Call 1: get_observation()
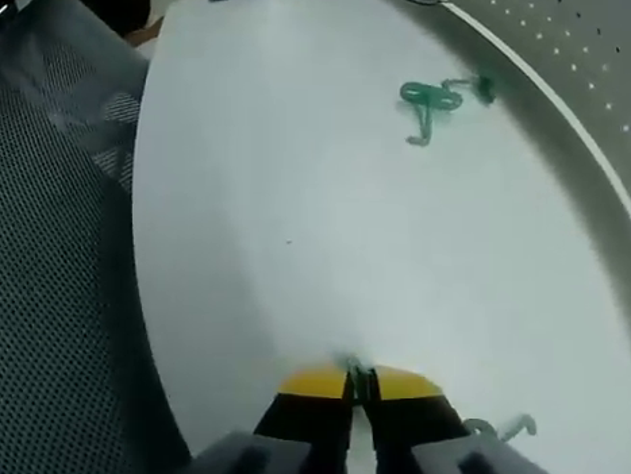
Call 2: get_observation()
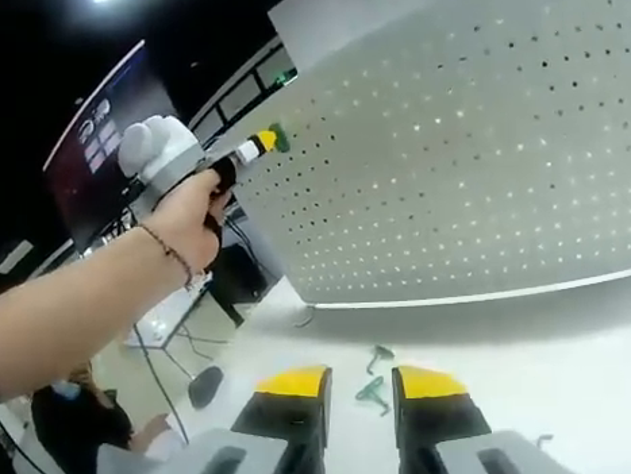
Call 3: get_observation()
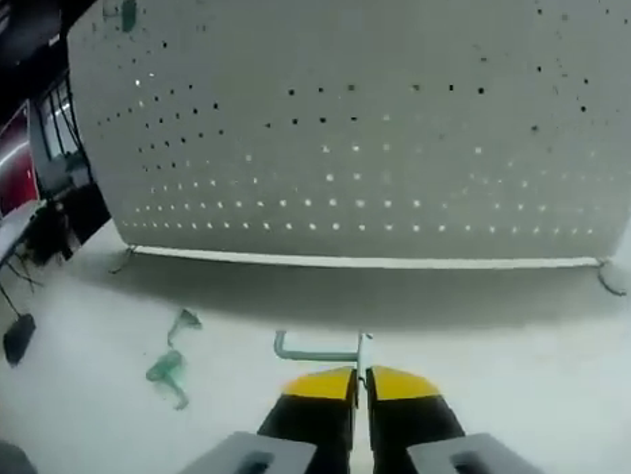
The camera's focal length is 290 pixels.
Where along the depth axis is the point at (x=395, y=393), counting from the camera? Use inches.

about 3.2 inches

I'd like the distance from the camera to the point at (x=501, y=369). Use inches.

about 6.7 inches

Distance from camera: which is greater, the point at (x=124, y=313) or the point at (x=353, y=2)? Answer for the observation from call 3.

the point at (x=124, y=313)

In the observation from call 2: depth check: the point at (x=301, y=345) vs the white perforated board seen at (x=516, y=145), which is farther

the point at (x=301, y=345)

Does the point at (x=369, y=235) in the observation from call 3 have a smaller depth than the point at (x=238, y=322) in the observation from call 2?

yep

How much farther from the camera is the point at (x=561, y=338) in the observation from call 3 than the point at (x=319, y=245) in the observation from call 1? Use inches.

1.0 inches

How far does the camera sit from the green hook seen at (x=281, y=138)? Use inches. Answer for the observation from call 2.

about 14.8 inches

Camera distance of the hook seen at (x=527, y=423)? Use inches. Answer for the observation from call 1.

about 3.9 inches

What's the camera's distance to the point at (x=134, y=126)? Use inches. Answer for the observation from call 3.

about 10.6 inches

